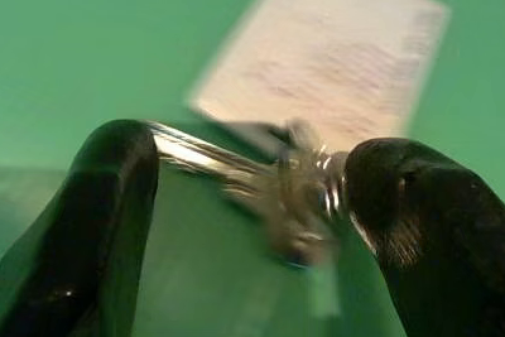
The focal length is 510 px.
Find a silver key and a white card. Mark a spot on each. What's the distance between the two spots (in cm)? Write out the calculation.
Silver key: at (294, 192), depth ≈ 11.5 cm
White card: at (333, 49), depth ≈ 13.9 cm
Offset in the image plane ≈ 3.8 cm
Depth offset = 13.9 − 11.5 = 2.4 cm
Total distance = √(offset in the image plane² + depth offset²) = √(3.8² + 2.4²) = 4.5 cm
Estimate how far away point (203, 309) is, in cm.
10.4
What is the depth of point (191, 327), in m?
0.10
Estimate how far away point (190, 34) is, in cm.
13.1
